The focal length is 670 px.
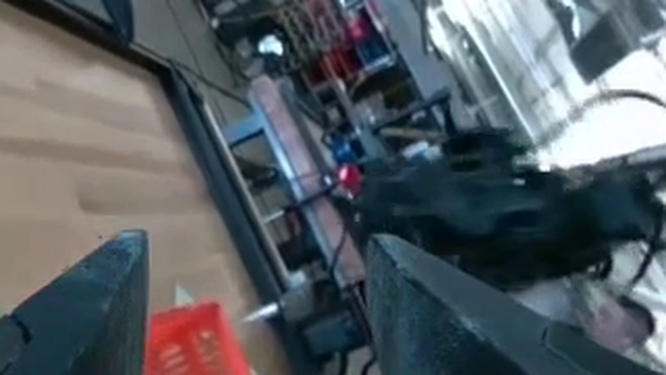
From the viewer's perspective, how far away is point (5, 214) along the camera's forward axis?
36.6cm

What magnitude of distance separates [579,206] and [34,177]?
1.454 ft

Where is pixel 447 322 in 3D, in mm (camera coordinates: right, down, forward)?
(13, 16, 84)

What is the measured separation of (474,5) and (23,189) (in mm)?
4072

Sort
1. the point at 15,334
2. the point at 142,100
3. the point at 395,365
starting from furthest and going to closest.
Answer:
1. the point at 142,100
2. the point at 395,365
3. the point at 15,334

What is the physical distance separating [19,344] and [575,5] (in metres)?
4.26

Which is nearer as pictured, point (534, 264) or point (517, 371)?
point (517, 371)

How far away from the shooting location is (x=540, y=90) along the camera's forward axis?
13.834 ft

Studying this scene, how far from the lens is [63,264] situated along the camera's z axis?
0.40m

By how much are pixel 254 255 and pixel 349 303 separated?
12.1 cm

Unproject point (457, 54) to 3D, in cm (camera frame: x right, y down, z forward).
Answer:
(73.0, -80.9, 424.3)

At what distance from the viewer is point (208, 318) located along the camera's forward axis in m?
0.46

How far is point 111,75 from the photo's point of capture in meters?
0.64

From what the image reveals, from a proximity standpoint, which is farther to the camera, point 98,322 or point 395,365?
point 395,365

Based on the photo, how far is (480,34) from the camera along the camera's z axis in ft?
13.79

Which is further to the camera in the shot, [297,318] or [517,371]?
[297,318]

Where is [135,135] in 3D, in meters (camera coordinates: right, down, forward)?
(-0.193, -0.050, 0.636)

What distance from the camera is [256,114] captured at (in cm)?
191.7

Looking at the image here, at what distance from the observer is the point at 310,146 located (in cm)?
195.9

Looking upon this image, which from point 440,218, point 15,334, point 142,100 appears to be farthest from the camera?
point 142,100

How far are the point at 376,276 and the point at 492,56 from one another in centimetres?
428.7

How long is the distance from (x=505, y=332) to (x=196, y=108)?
2.647 ft

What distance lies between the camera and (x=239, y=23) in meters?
4.10
